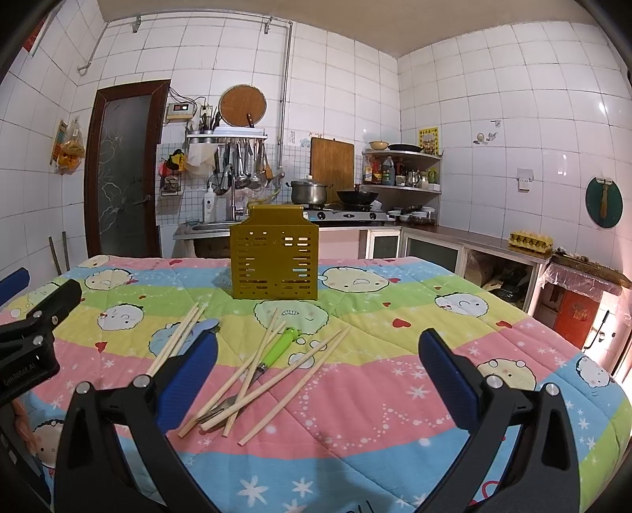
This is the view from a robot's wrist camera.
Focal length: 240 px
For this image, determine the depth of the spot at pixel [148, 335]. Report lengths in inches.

10.5 inches.

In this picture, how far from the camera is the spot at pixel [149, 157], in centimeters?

132.9 centimeters.

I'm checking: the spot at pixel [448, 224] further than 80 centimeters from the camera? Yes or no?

Yes.

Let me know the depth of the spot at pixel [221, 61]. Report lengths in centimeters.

133.4 centimeters.

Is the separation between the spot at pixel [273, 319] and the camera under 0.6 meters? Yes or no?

Yes.

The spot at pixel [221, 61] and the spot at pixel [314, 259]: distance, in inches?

77.0 inches.

